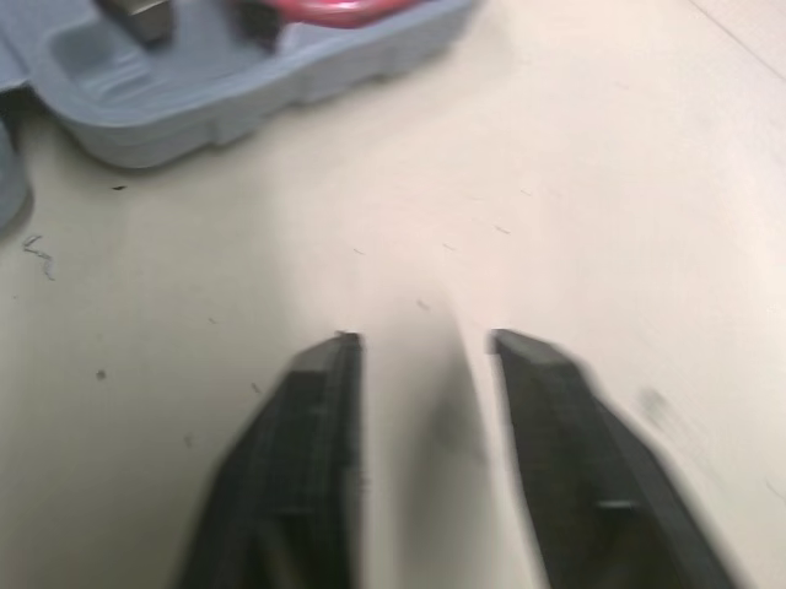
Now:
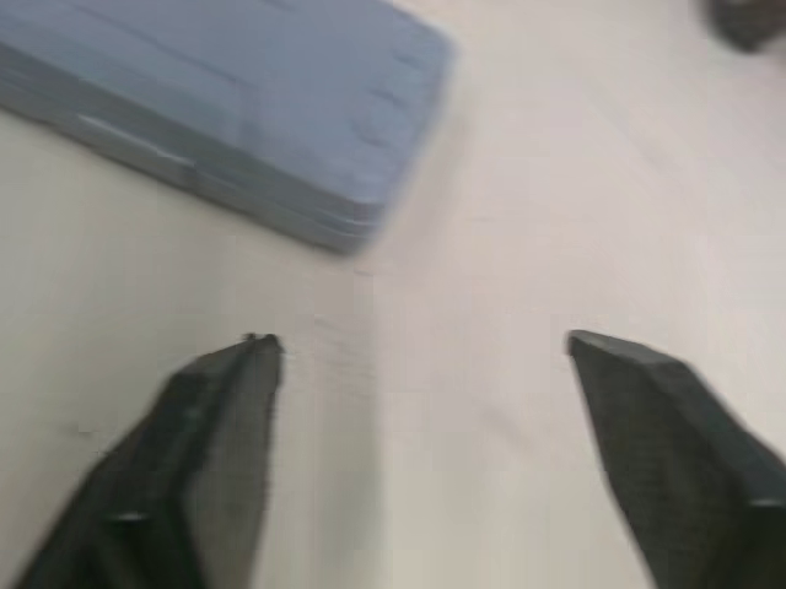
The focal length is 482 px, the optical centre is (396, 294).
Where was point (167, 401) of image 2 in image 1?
on the gripper
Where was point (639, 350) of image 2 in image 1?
on the gripper
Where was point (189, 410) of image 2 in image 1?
on the gripper
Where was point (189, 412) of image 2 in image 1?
on the gripper
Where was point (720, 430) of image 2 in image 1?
on the gripper
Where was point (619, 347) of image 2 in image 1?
on the gripper
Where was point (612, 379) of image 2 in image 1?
on the gripper
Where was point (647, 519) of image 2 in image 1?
on the gripper
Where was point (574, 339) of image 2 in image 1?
on the gripper
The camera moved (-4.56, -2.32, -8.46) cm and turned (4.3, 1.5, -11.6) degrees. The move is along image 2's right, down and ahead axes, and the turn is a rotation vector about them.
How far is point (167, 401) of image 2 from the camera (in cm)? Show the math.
Same point in image 1: it moves with the camera, so can't triangulate
Depth ≈ 6.6 cm
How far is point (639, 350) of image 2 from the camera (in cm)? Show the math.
Same point in image 1: it moves with the camera, so can't triangulate
Depth ≈ 8.1 cm
